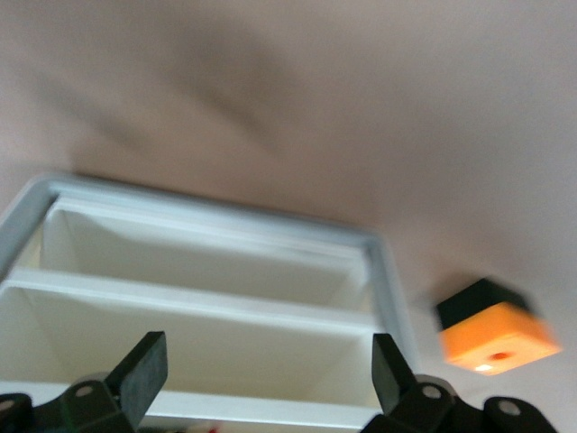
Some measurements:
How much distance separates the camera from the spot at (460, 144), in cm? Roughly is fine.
I'd say 25 cm.
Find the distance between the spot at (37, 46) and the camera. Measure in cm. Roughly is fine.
I'd say 21 cm.
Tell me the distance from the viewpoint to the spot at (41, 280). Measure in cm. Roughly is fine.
Depth: 22 cm.
